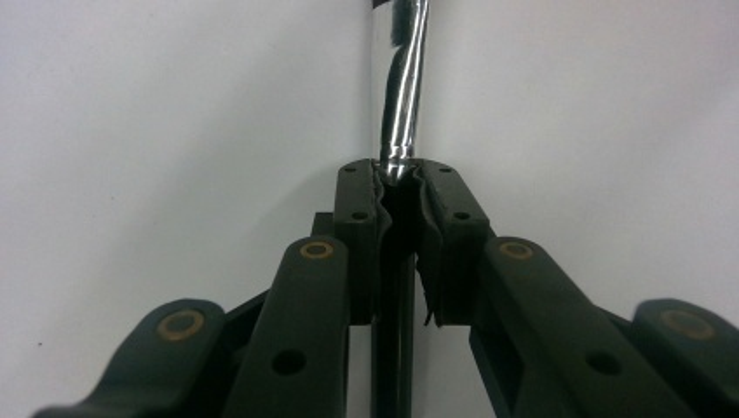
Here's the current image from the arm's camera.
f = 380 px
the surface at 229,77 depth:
106 millimetres
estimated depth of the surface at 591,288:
110 millimetres
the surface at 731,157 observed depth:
106 millimetres
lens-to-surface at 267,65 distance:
105 millimetres
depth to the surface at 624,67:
104 millimetres
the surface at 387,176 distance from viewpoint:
95 millimetres
